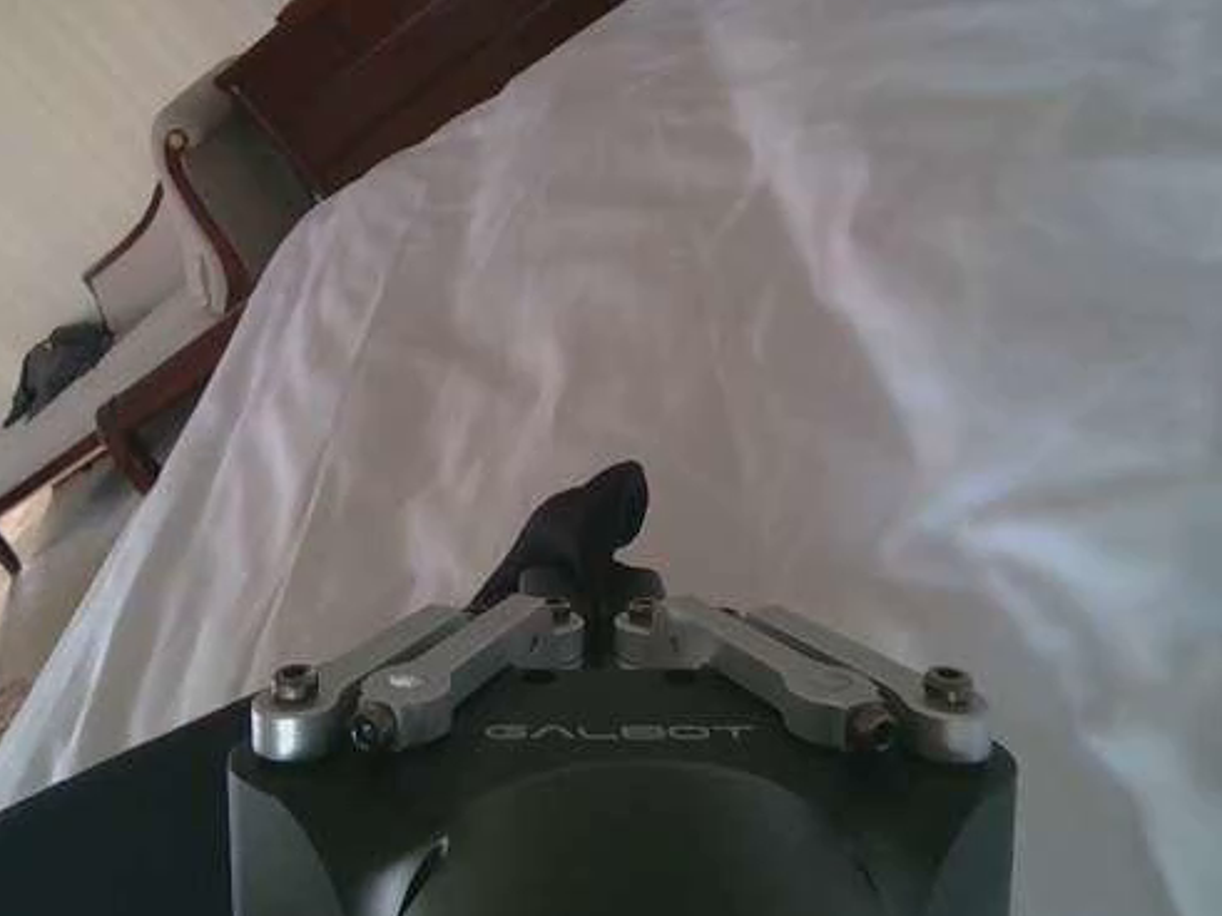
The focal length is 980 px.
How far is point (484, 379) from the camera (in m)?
0.69
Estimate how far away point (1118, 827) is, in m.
0.26
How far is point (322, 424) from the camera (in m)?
0.80
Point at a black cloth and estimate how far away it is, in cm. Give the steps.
Pixel: (78, 347)
Edges: (13, 398), (99, 326)
Size in the image = sqrt((99 - 13)^2 + (398 - 326)^2) = 112 px
Real size: about 43.3 cm
Distance = focal length * real size / size in the image = 980 * 43.3 / 112 = 378.9 cm
